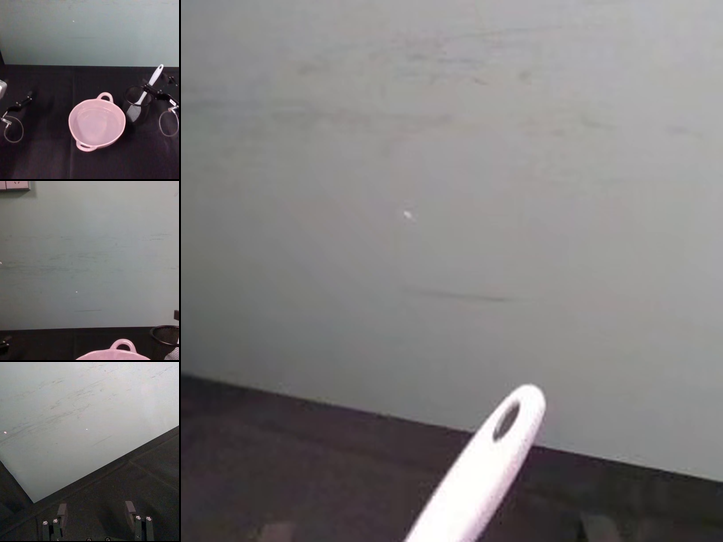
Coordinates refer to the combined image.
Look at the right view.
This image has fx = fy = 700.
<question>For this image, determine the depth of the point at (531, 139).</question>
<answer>approx. 67.0 centimeters</answer>
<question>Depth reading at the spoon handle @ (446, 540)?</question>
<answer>approx. 16.1 centimeters</answer>
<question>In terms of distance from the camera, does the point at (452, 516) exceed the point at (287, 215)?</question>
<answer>no</answer>
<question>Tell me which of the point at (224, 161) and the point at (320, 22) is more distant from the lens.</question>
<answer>the point at (224, 161)</answer>
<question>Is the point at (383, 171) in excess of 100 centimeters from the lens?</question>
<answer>no</answer>
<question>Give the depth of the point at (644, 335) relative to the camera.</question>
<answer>approx. 71.1 centimeters</answer>
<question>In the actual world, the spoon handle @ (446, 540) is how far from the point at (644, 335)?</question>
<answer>approx. 58.3 centimeters</answer>
